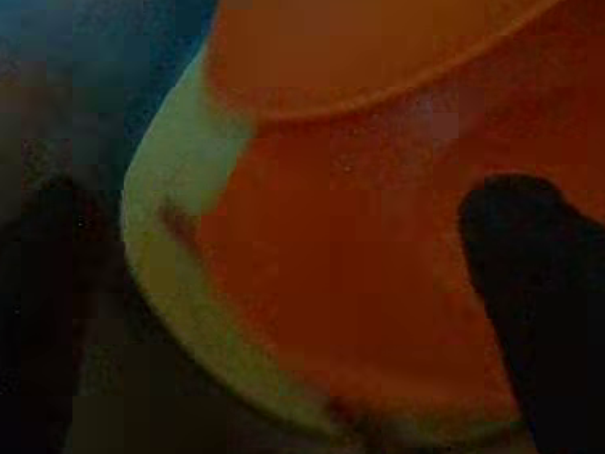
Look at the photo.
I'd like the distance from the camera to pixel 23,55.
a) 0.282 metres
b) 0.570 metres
a
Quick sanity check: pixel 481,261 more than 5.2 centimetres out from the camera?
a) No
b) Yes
b
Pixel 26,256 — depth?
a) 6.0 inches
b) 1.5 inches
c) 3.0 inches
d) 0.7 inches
c
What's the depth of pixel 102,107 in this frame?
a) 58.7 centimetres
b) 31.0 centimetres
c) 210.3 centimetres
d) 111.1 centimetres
b
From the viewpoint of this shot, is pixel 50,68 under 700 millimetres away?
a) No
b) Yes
b
